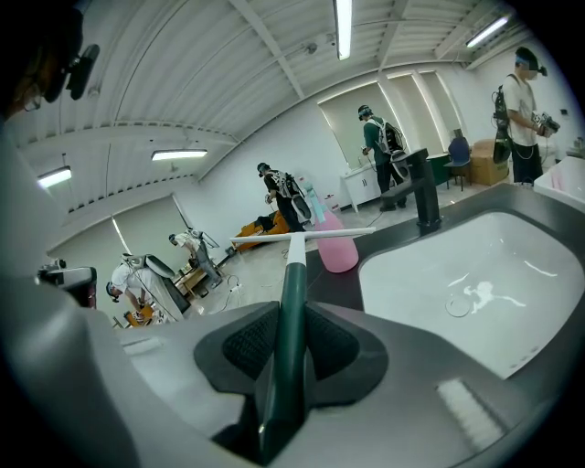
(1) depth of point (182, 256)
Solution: 3086 millimeters
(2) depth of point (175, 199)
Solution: 3088 millimeters
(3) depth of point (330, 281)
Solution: 275 millimeters
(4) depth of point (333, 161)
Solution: 2727 millimeters
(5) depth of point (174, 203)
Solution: 3123 millimeters
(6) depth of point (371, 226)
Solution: 1866 millimeters
